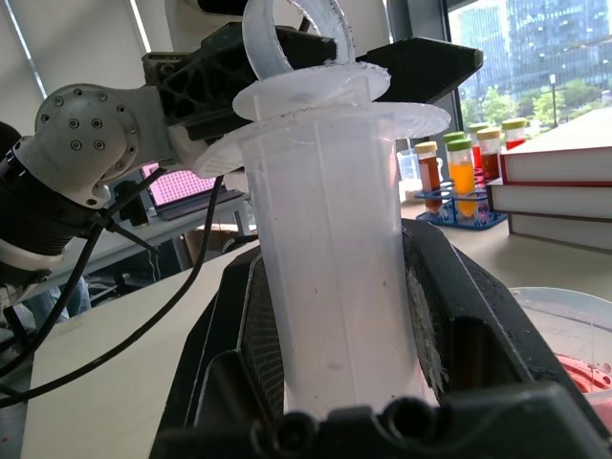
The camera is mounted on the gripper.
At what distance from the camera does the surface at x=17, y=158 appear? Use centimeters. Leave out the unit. 19.8
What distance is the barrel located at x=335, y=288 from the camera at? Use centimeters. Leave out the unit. 7.7
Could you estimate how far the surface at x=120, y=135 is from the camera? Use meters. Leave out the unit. 0.199
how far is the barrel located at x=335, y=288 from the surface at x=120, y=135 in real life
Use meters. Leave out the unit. 0.170
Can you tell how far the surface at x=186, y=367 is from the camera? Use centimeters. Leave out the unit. 6.2
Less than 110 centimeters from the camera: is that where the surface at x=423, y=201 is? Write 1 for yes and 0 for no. 1
